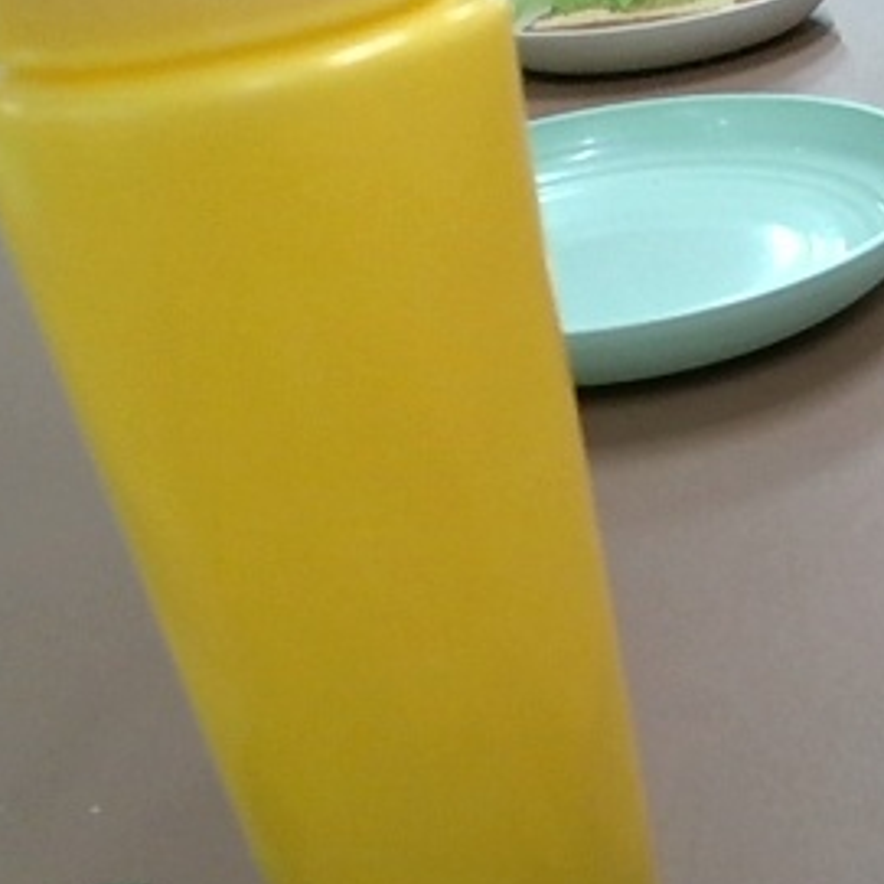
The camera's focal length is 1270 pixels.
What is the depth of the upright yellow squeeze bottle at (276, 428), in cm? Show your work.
True size ≈ 4.1 cm
Edges: (113, 495), (557, 314)
Apparent size = √((557 − 113)² + (495 − 314)²) = 479 px
Depth = focal length × true size / apparent size = 1270 × 4.1 / 479 = 10.9 cm
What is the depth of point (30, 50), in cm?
8.5
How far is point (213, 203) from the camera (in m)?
0.087
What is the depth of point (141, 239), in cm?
8.7
